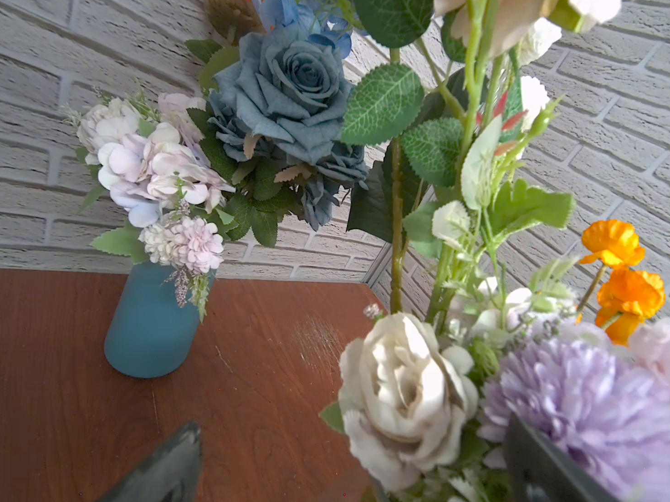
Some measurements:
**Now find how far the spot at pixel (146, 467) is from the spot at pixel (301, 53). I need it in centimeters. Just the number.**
22

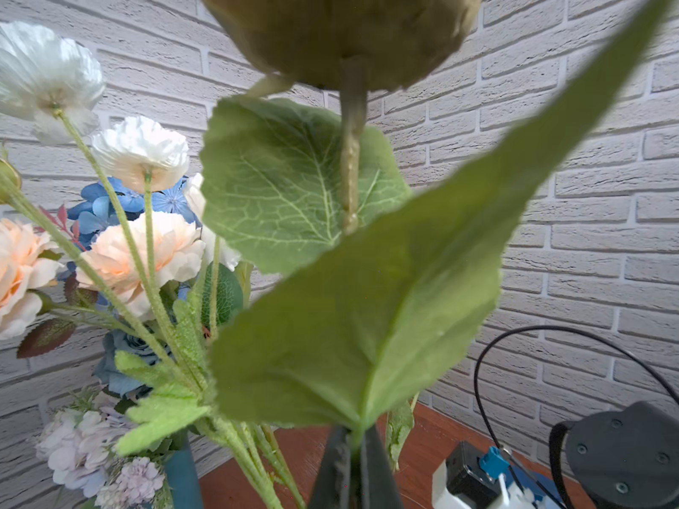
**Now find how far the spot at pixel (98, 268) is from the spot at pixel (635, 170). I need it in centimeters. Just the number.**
71

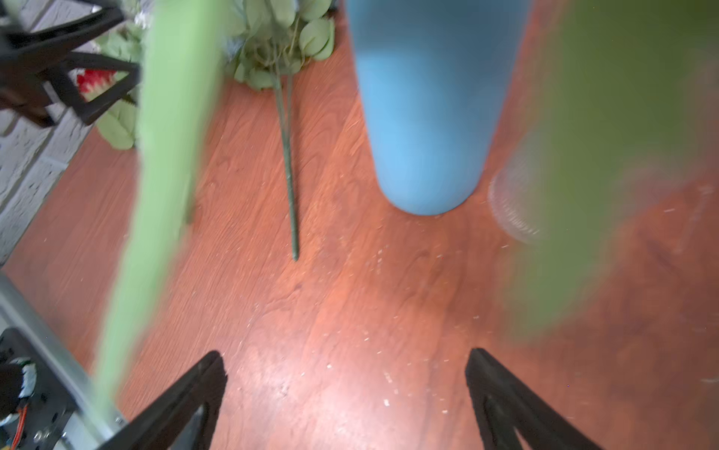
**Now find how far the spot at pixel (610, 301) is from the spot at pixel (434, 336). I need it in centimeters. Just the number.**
13

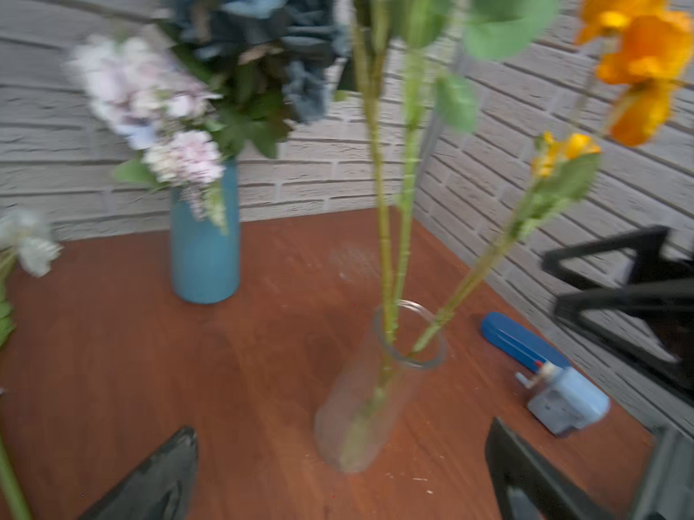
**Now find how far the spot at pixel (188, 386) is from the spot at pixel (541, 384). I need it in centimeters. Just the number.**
51

